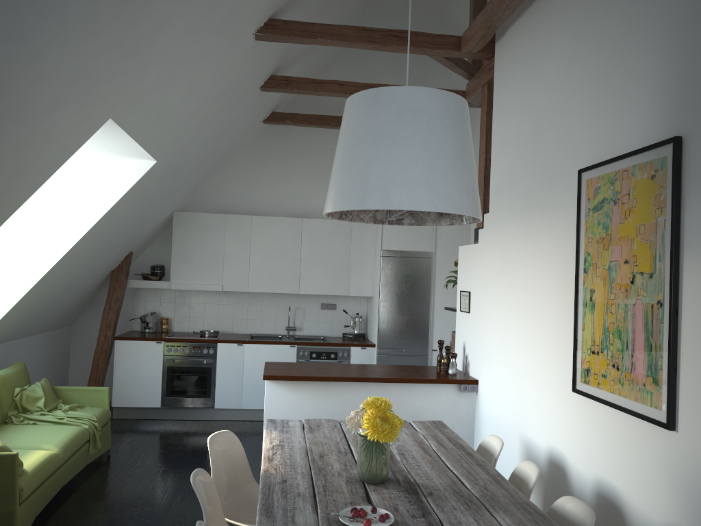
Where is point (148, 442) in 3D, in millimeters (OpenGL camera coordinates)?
(-1958, -1740, -5877)

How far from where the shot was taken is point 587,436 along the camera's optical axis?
10.2ft

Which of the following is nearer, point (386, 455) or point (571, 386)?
point (386, 455)

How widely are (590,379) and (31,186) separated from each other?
10.7 feet

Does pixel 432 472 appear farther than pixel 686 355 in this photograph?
Yes

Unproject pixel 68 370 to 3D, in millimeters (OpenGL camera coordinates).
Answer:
(-3396, -1297, -7301)

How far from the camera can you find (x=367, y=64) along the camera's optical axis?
25.7ft

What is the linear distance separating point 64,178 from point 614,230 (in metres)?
4.23

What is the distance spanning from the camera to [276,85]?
593cm

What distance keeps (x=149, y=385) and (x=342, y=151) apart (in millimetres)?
5064

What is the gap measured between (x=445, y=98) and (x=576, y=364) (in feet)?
5.31

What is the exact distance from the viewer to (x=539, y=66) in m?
3.89

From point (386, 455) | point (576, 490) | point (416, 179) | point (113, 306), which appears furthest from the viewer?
point (113, 306)

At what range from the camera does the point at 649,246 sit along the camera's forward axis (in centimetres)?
260

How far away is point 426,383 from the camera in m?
4.72

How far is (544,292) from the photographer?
3.67 metres

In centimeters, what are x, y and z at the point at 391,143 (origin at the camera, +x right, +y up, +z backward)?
(16, 47, -240)

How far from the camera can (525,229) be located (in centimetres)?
400

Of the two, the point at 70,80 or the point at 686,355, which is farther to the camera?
the point at 70,80

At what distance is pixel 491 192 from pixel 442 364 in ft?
4.77

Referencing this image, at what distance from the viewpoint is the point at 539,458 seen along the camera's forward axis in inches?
143

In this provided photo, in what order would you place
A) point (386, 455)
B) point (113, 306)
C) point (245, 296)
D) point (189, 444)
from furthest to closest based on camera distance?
point (245, 296)
point (113, 306)
point (189, 444)
point (386, 455)

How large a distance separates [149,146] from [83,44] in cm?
188
